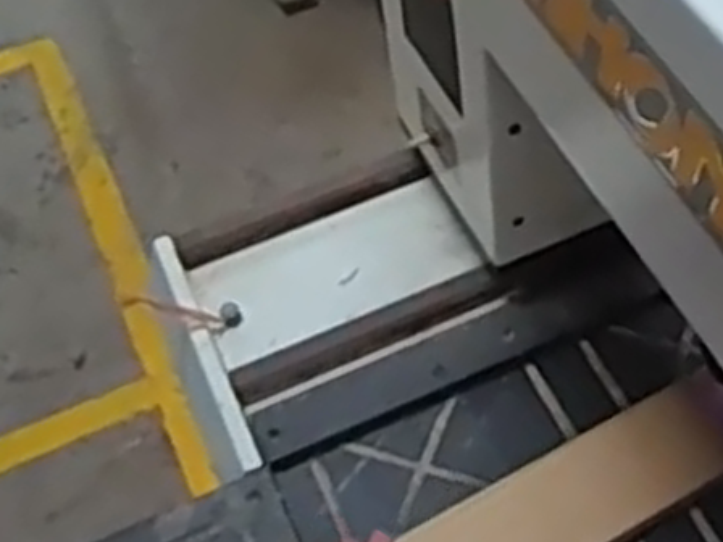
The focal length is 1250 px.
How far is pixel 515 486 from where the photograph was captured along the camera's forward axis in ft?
2.937

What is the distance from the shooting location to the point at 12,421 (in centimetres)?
198.9

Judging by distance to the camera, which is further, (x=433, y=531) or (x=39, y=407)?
(x=39, y=407)

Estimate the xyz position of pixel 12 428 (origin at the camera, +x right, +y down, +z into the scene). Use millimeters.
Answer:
(-520, 235, 1984)

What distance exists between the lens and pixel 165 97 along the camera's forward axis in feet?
7.569

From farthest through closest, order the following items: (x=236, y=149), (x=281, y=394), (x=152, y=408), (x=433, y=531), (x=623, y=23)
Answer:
(x=236, y=149)
(x=152, y=408)
(x=281, y=394)
(x=433, y=531)
(x=623, y=23)

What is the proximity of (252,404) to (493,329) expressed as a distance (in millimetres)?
193

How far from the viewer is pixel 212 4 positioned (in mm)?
2391

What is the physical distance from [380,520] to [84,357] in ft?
3.897

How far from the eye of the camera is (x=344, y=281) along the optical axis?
3.490 feet

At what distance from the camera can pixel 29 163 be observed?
7.464 feet

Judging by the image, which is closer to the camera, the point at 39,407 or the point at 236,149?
the point at 39,407

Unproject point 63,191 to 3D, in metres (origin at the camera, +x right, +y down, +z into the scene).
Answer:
(-0.498, -0.137, 2.197)

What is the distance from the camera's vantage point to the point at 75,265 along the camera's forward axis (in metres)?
2.110

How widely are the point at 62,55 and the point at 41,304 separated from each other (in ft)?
1.840

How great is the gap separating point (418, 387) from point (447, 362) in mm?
30

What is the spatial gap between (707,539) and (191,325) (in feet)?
1.444

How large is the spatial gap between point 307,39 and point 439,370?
1408 mm

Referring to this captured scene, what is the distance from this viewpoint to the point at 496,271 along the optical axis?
3.355ft

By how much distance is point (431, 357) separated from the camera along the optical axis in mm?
973

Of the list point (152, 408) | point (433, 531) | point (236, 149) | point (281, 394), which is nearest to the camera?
point (433, 531)

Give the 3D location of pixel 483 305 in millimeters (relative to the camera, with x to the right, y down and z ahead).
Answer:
(98, 28, 1003)
